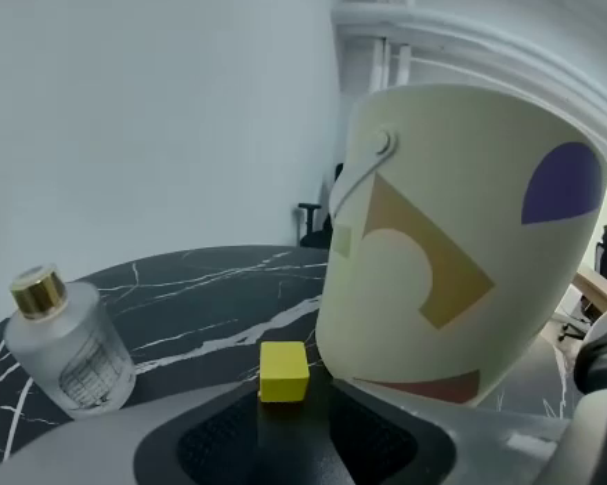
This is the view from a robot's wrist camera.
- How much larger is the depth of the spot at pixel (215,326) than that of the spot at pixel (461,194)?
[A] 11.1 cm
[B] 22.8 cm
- [A]
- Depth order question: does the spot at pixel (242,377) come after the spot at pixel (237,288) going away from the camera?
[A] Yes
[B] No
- [B]
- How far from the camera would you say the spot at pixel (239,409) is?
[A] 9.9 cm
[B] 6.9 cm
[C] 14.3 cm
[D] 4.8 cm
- [B]
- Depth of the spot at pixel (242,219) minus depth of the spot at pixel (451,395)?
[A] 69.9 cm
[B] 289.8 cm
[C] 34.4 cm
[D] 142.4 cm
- [A]
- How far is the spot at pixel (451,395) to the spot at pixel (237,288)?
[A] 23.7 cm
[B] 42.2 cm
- [A]
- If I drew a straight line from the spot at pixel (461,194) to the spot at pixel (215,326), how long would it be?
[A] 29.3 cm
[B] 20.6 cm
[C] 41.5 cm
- [B]
